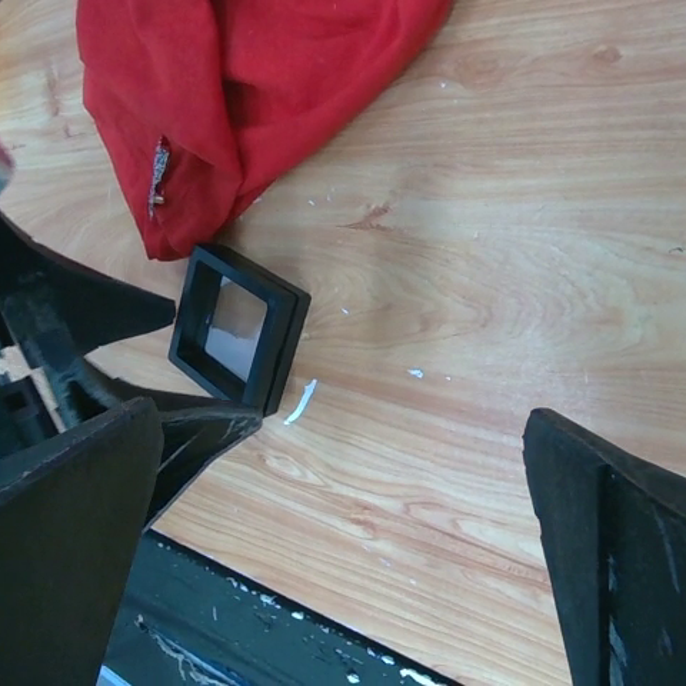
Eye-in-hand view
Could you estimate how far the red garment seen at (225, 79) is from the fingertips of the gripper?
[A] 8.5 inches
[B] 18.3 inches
A
